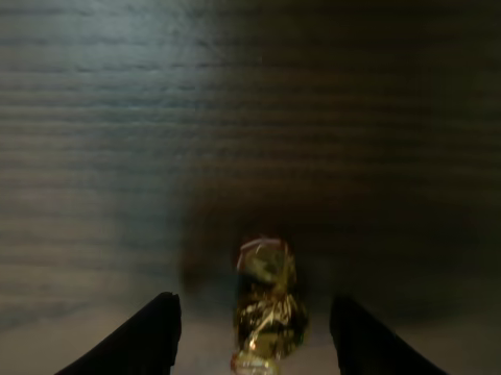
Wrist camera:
**Question:** How far is it from the fingertips to the gold-wrapped candy seen at column 265, row 303, in m?
**Answer:** 0.009 m

